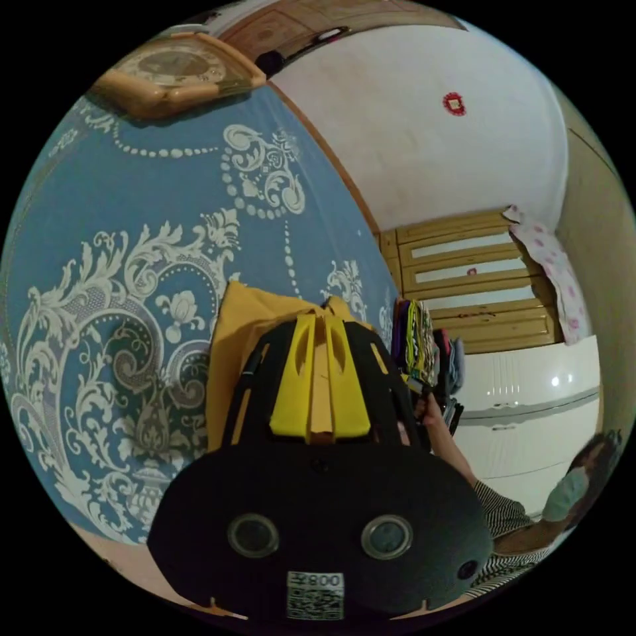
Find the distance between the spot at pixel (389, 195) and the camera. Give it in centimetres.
226.1 cm
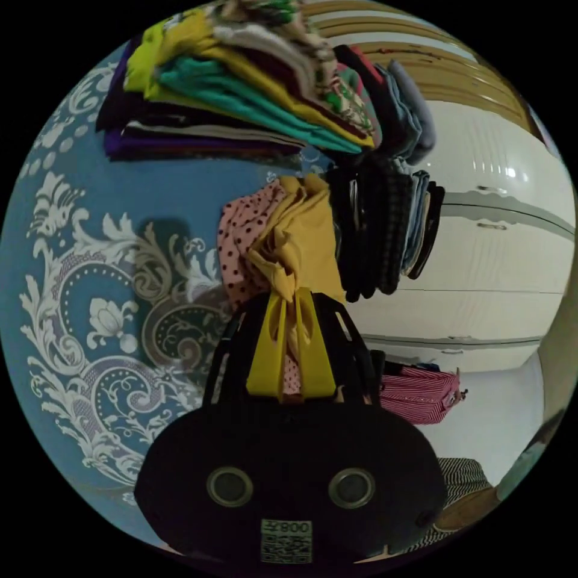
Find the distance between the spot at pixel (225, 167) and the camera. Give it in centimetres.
29.2 cm
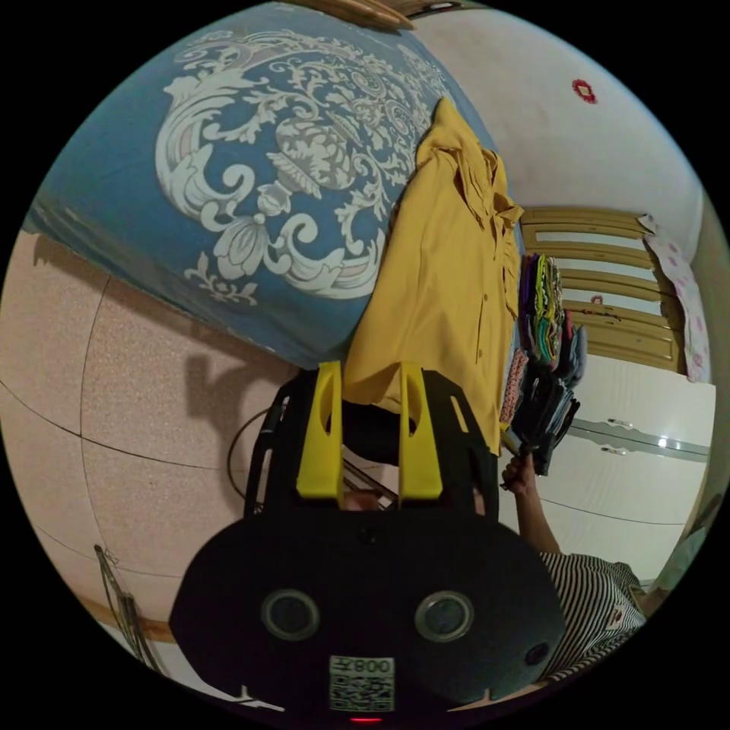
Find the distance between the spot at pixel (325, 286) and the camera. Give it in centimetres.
15.6 cm
